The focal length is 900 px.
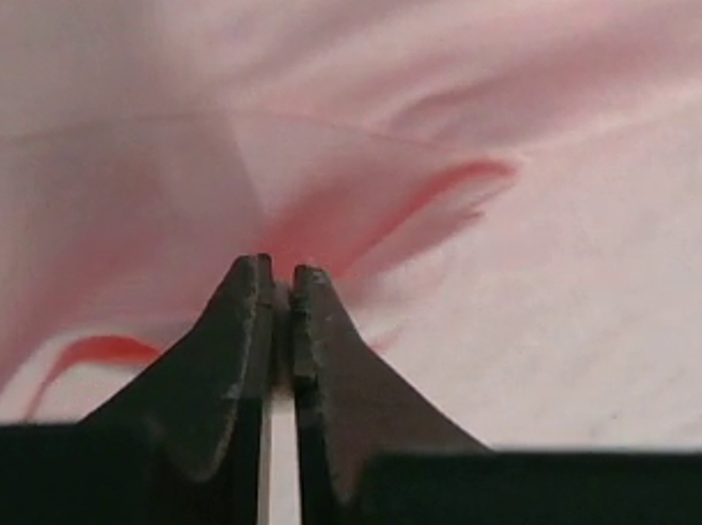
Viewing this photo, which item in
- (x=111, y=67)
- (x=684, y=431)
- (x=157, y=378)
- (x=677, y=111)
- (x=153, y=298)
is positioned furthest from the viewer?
(x=684, y=431)

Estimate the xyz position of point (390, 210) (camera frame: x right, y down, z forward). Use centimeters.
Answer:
(0.8, -1.1, 18.8)

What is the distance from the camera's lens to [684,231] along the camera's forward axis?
0.724ft

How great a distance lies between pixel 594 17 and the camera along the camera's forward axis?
18.0 cm

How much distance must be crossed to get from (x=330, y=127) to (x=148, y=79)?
37 mm

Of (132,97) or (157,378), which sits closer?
(157,378)

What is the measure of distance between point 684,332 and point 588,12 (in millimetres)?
98

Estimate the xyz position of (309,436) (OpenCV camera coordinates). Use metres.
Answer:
(-0.004, 0.015, 0.083)

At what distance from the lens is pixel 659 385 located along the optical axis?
245mm

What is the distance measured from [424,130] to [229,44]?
0.044 metres

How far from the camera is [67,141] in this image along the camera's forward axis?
0.524 ft

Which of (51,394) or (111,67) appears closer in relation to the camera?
(111,67)

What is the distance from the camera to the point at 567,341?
0.226 meters

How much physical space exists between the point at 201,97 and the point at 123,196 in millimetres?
25

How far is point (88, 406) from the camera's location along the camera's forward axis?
18.5cm

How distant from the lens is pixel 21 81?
0.496 ft

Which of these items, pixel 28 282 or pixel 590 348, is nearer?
pixel 28 282

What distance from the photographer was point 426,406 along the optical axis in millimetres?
89

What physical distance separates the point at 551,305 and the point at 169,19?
11.6 centimetres

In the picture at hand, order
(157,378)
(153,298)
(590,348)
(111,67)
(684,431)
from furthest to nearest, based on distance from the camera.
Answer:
(684,431), (590,348), (153,298), (111,67), (157,378)

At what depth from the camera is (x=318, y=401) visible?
0.090 meters

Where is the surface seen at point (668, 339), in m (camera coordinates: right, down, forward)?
(0.081, 0.019, 0.237)

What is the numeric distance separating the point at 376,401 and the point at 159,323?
0.101 metres
